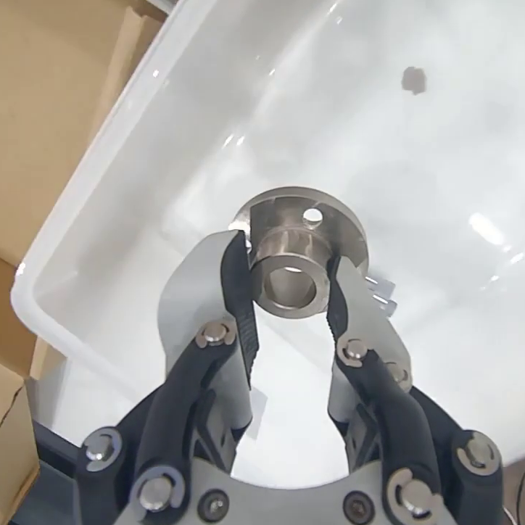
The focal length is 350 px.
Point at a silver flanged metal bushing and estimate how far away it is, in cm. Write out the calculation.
Position in the image: (295, 228)
Opposite edges: (250, 265), (363, 229)
Span in the image = √((363 - 250)² + (265 - 229)²) = 119 px
Real span ≈ 4.6 cm
Distance from the camera = focal length · real span / span in the image = 350 · 4.6 / 119 = 13.5 cm
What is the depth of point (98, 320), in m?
0.16
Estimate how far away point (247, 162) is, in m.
0.20
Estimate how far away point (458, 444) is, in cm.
7.2
